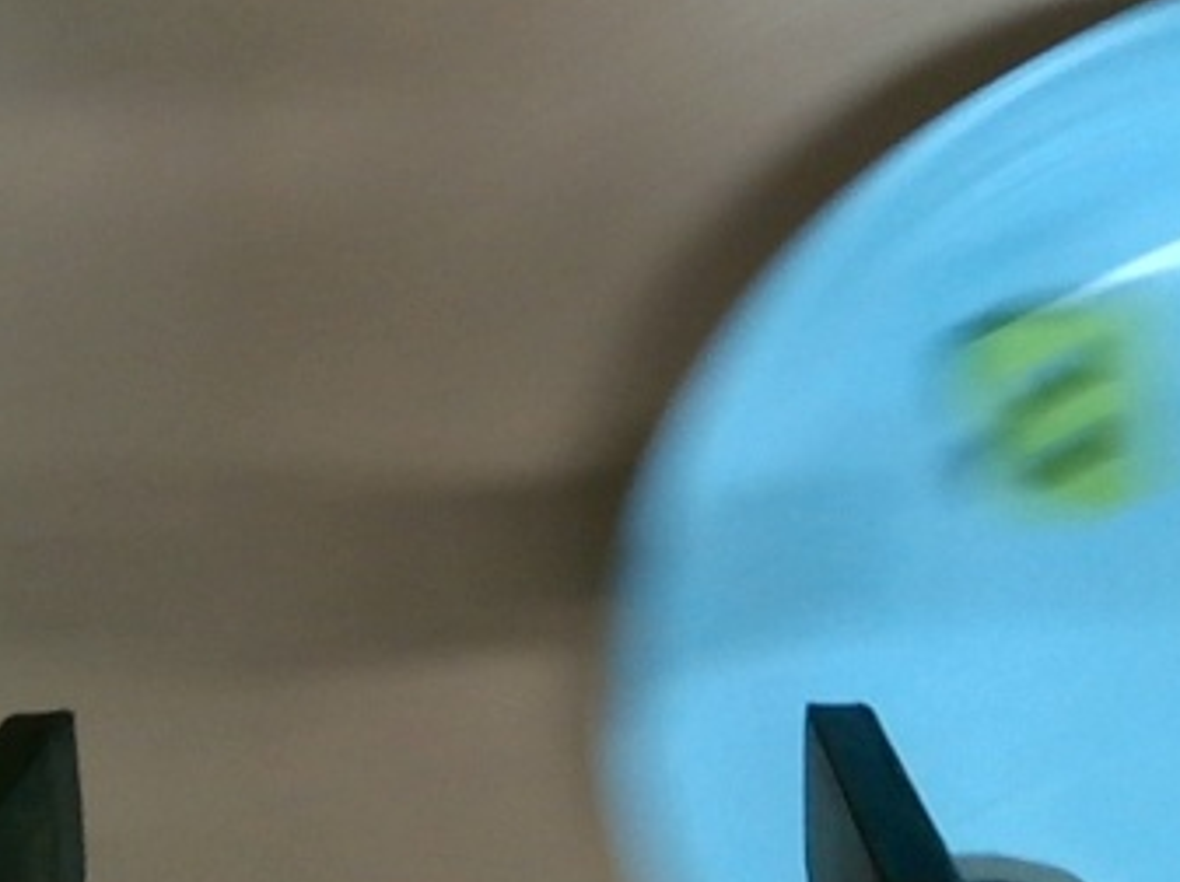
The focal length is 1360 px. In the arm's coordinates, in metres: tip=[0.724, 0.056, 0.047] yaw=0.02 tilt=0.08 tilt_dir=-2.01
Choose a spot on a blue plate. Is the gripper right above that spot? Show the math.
Blue plate: at (1171, 442)
Going straight down, the gripper lands at: (469, 567)
Error right in the picture ~ 0.105 m
Error up in the picture ~ 0.023 m
Picture right, in the arm's axes = (cos(yaw), sin(yaw)) = (cos(0.02), sin(0.02)) = (1.000, 0.020)
Picture up, in the arm's axes = (-sin(yaw), cos(yaw)) = (-0.020, 1.000)
Move = error right * picture right + error up * picture up = 0.105 * (1.000, 0.020) + 0.023 * (-0.020, 1.000) = (0.105, 0.025) m
Target = tip + move = (0.724, 0.056) + (0.105, 0.025) = (0.829, 0.081) m
Distance to move = sqrt(0.105**2 + 0.025**2) = 0.108 m
Lined up (within 0.02 m)? 0.108 >= 0.02, so no
